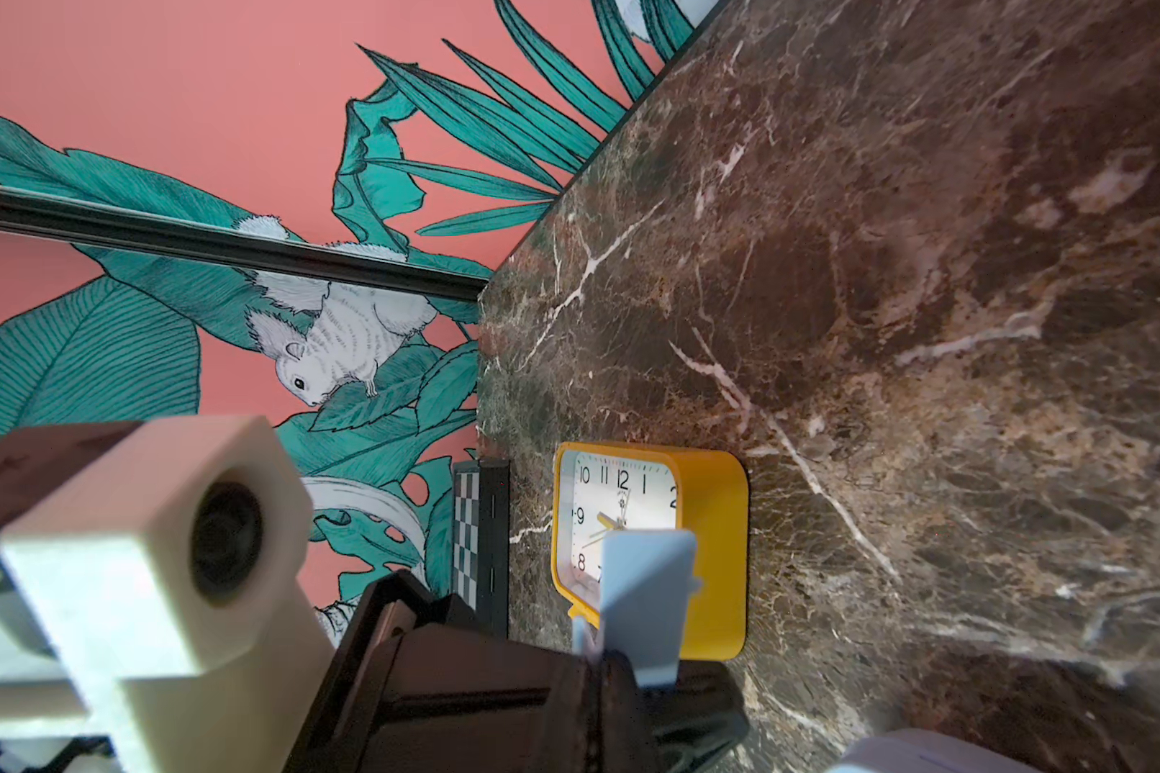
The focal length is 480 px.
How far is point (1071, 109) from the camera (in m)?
0.14
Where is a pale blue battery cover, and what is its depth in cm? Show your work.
Pixel: (643, 600)
Opposite edges: (647, 687), (652, 530)
Size in the image = sqrt((652 - 647)**2 + (687 - 530)**2) = 157 px
Real size ~ 3.2 cm
Depth = focal length * real size / size in the image = 480 * 3.2 / 157 = 9.8 cm
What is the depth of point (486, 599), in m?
0.53
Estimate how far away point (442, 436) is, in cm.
72.6
